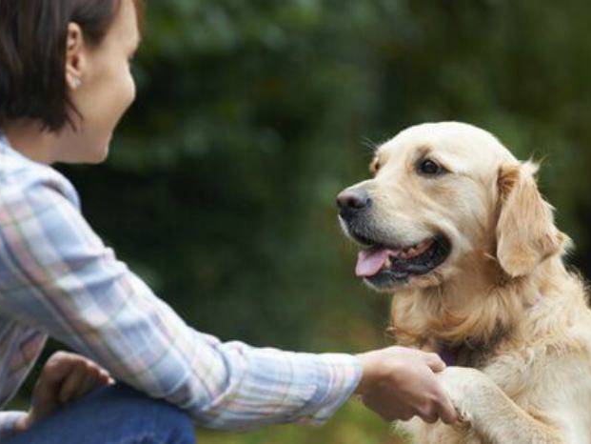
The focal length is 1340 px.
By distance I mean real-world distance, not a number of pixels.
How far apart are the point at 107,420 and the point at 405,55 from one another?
986cm

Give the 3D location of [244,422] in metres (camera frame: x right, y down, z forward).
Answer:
(-0.11, 0.42, 2.78)

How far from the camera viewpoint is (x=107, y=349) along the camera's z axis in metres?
2.55

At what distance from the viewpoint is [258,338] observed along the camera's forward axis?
8.63 m

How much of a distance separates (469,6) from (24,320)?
9891mm

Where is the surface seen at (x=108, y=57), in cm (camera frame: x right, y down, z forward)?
(-38, -34, 274)

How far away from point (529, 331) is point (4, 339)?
159 cm

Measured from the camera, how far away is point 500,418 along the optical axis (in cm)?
346

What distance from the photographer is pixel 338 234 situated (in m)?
10.0

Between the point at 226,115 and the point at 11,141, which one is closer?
the point at 11,141

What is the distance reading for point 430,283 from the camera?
149 inches

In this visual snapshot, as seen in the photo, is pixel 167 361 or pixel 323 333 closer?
pixel 167 361

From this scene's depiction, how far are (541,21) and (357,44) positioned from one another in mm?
3210

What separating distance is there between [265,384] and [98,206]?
17.1 ft

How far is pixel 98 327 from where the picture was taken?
2.52m

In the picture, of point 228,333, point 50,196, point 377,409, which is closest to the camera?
point 50,196

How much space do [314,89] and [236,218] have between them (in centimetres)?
94

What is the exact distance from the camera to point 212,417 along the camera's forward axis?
2.74 metres

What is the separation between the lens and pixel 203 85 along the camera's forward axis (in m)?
7.39

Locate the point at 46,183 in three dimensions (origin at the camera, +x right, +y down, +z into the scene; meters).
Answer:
(-0.46, -0.07, 2.48)

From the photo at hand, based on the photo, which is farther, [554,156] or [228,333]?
[554,156]

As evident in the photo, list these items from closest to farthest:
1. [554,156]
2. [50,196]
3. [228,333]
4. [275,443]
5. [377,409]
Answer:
[50,196], [377,409], [275,443], [228,333], [554,156]

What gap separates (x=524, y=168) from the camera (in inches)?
151
